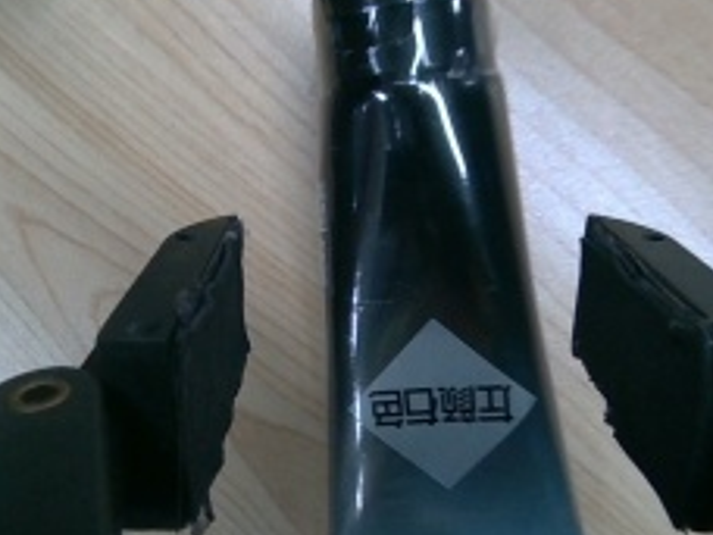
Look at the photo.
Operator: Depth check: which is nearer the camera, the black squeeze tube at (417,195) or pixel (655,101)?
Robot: That's the black squeeze tube at (417,195).
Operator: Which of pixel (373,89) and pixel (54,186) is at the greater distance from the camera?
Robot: It's pixel (54,186).
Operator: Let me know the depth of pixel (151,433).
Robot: Roughly 7.3 cm from the viewpoint.
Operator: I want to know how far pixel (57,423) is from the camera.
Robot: About 6.5 cm from the camera.
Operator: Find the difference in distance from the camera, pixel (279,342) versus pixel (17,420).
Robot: About 10.4 cm.
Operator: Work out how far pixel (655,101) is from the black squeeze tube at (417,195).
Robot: It's about 7.5 cm.
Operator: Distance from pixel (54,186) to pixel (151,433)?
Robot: Somewhere around 11.9 cm.
